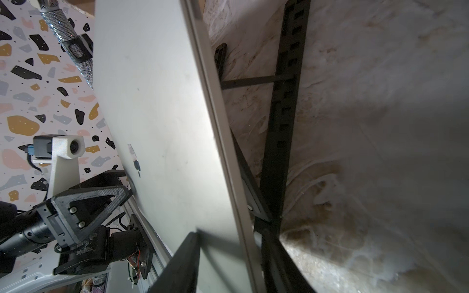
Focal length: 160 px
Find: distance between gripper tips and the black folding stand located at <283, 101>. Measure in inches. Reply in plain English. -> Distance from the fingertips to the black folding stand located at <283, 101>: 5.4 inches.
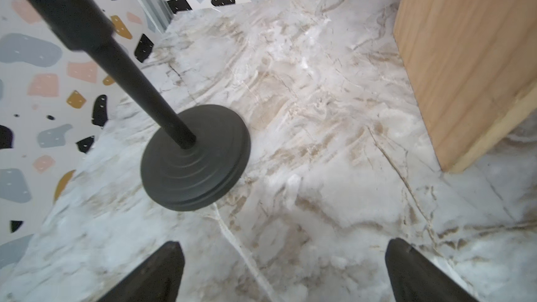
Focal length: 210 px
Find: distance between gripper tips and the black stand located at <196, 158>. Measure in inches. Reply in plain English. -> Distance from the fingertips to the black stand located at <196, 158>: 5.5 inches.
